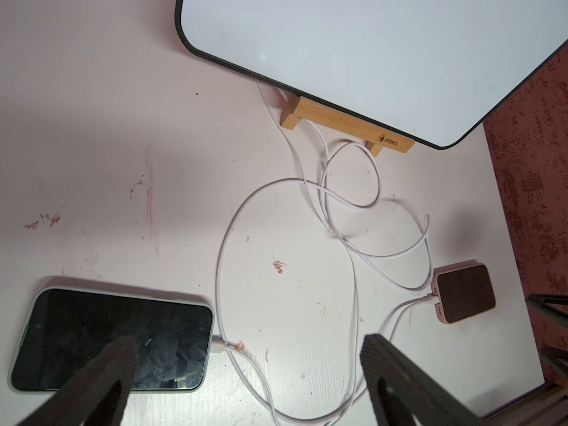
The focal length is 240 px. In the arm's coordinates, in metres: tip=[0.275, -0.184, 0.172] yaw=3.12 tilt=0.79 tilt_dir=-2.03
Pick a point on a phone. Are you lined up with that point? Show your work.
Phone: at (77, 320)
Where the gripper would land if it went straight down: (188, 302)
Error right in the picture ≈ -0.089 m
Error up in the picture ≈ -0.009 m
Picture right, in the arm's axes = (cos(yaw), sin(yaw)) = (cos(3.12), sin(3.12)) = (-1.000, 0.022)
Picture up, in the arm's axes = (-sin(yaw), cos(yaw)) = (-0.022, -1.000)
Move = error right × picture right + error up × picture up = -0.089 × (-1.000, 0.022) + (-0.009) × (-0.022, -1.000) = (0.089, 0.007) m
Goal = tip + move = (0.275, -0.184) + (0.089, 0.007) = (0.364, -0.177) m
Length of the move = √(0.089² + 0.007²) = 0.089 m
Lined up (within 0.02 m)? 0.089 ≥ 0.02, so no
